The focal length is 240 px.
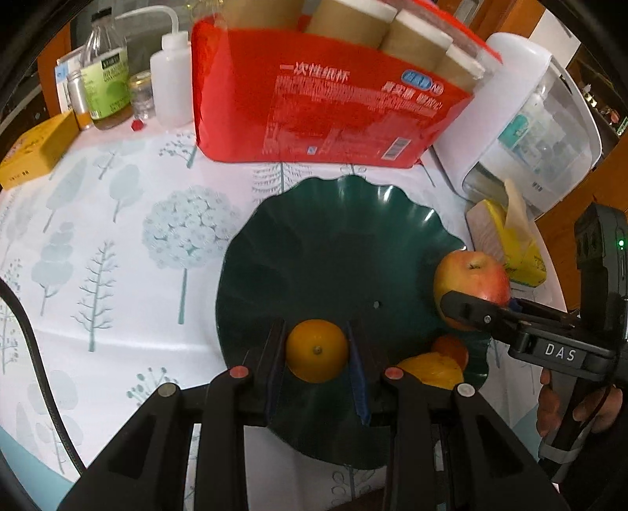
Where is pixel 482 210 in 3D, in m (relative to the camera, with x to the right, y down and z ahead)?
(0.222, -0.074, 0.252)

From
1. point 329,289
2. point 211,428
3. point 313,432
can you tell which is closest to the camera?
point 211,428

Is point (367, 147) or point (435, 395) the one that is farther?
point (367, 147)

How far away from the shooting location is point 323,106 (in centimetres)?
17.3

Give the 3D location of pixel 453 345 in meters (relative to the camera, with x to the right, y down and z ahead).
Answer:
(0.112, 0.062, 0.160)

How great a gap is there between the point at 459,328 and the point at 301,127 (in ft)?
0.71

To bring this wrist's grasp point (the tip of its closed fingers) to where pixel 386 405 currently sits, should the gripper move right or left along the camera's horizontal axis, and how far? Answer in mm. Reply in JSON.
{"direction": "right", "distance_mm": 23}

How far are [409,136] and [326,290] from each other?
196mm

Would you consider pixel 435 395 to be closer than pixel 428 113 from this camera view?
Yes

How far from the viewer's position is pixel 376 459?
0.380 feet

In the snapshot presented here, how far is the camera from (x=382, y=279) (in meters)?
0.20

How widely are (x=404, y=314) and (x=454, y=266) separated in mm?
58

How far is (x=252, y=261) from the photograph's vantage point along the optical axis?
0.16m

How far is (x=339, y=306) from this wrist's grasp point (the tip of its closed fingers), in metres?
0.05

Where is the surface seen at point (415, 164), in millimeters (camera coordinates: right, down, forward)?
(153, -151, 311)

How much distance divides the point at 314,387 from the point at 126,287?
0.524ft

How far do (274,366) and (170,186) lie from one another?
0.20 meters

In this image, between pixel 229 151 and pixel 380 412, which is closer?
pixel 380 412

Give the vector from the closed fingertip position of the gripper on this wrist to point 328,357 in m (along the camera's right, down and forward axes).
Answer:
(0.007, 0.003, -0.035)

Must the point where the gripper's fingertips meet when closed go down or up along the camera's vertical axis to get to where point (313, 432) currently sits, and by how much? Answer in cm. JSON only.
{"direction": "down", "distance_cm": 6.7}

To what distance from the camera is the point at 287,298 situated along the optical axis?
0.17 metres

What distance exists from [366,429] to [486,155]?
32.4 cm

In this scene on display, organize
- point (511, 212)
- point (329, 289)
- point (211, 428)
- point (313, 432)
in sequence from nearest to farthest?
point (211, 428)
point (313, 432)
point (329, 289)
point (511, 212)

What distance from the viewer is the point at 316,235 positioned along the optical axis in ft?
0.66

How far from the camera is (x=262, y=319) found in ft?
0.51

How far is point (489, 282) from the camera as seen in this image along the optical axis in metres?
0.14

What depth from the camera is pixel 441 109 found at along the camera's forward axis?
184 mm
